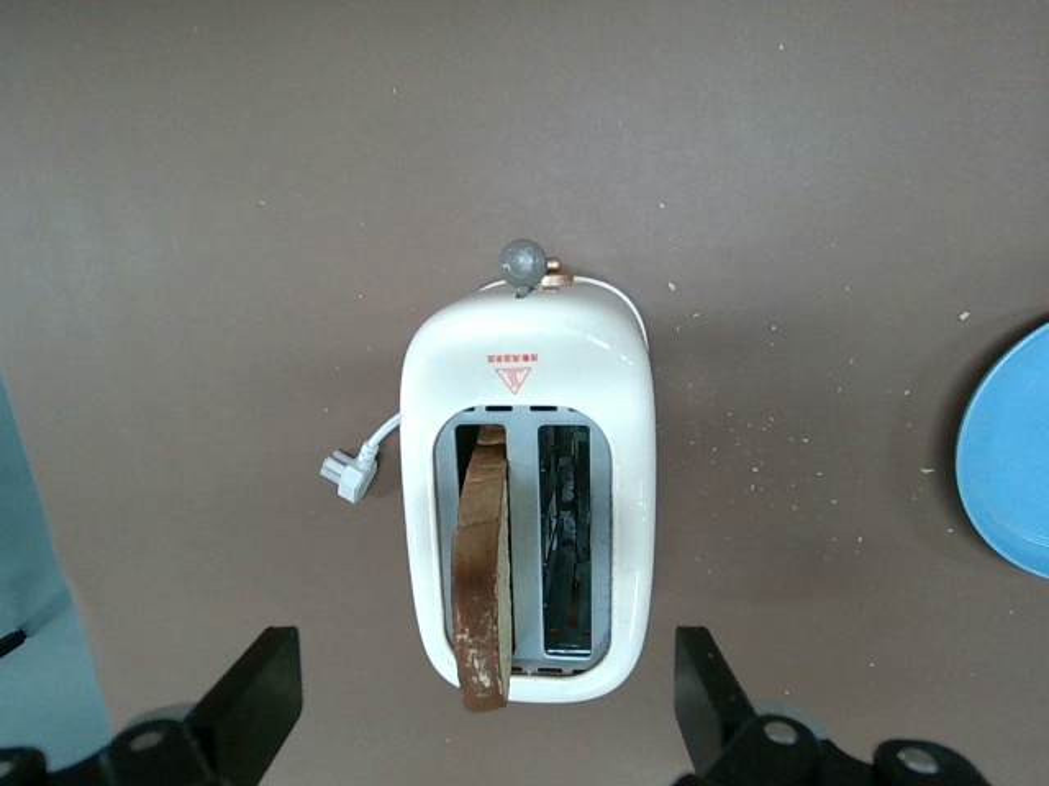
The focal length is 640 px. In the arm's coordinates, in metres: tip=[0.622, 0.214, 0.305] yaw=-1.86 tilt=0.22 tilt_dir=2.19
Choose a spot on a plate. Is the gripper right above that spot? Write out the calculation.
Plate: at (1003, 438)
Going straight down, the gripper lands at: (552, 441)
Offset right in the picture ~ 0.296 m
Offset up in the picture ~ -0.039 m
Picture right, in the arm's axes = (cos(yaw), sin(yaw)) = (cos(-1.86), sin(-1.86)) = (-0.285, -0.958)
Picture up, in the arm's axes = (-sin(yaw), cos(yaw)) = (0.958, -0.285)
Move = offset right * picture right + offset up * picture up = 0.296 * (-0.285, -0.958) + (-0.039) * (0.958, -0.285) = (-0.122, -0.272) m
Target = tip + move = (0.622, 0.214) + (-0.122, -0.272) = (0.500, -0.058) m
Length of the move = sqrt((-0.122)**2 + (-0.272)**2) = 0.298 m
Lined up (within 0.02 m)? 0.298 >= 0.02, so no
